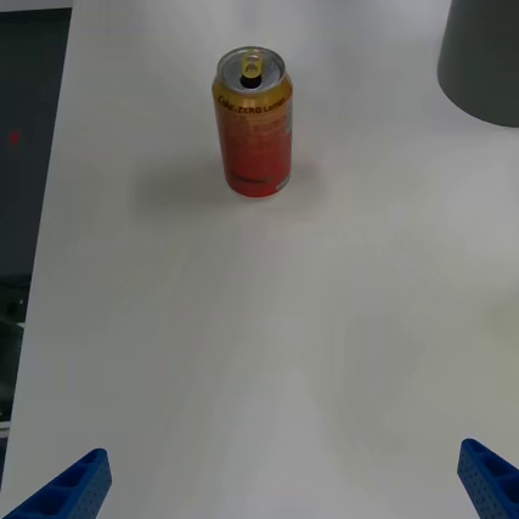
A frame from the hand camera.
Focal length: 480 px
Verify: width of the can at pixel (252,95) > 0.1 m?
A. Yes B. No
B. No
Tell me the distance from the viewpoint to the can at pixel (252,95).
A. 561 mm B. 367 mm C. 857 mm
B. 367 mm
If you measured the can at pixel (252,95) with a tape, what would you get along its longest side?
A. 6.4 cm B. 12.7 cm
B. 12.7 cm
